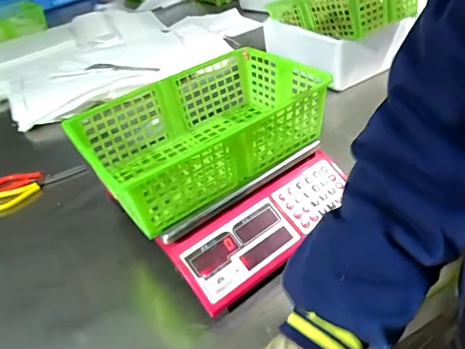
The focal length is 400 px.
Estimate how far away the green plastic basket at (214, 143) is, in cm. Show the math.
Opposite edges: (116, 199), (330, 74)
True size ≈ 37.5 cm
Apparent size = sqrt((330 - 116)^2 + (199 - 74)^2) = 248 px
Depth = focal length * true size / apparent size = 400 * 37.5 / 248 = 60.5 cm
